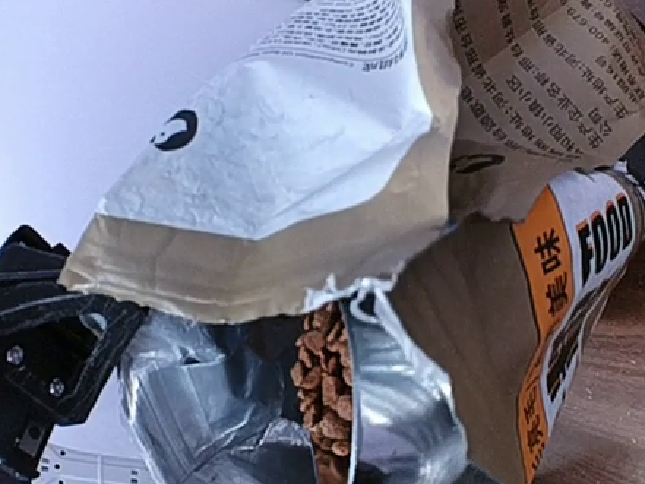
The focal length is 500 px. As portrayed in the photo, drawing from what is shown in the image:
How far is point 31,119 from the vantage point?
0.66m

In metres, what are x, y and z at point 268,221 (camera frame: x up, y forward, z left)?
(0.005, 0.122, 0.013)

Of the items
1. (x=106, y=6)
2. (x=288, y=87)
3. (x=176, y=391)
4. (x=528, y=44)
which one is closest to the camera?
(x=288, y=87)

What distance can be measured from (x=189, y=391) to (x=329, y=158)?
0.12 meters

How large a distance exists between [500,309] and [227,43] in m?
0.78

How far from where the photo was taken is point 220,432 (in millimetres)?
189

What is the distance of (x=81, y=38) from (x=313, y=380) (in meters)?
0.75

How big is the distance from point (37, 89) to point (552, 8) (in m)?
0.73

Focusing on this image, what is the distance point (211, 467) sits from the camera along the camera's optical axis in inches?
7.15

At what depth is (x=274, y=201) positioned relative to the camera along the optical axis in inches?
4.82

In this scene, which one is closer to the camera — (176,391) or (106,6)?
(176,391)

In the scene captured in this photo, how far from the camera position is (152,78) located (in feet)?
2.39

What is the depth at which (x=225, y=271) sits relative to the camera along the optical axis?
0.12 meters

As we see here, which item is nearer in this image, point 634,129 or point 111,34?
point 634,129

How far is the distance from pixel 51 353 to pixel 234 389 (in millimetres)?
74

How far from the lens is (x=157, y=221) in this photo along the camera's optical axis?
5.07 inches

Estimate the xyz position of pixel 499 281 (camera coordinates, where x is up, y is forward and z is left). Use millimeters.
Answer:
(-9, 110, -41)

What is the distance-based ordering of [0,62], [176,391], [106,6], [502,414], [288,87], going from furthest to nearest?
[106,6], [0,62], [176,391], [288,87], [502,414]

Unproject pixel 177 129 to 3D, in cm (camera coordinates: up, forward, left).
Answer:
(3.2, 13.4, 4.1)

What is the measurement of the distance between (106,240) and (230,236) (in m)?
0.04

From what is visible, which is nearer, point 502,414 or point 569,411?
point 502,414

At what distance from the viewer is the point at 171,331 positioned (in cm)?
17.3

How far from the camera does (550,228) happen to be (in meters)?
0.13
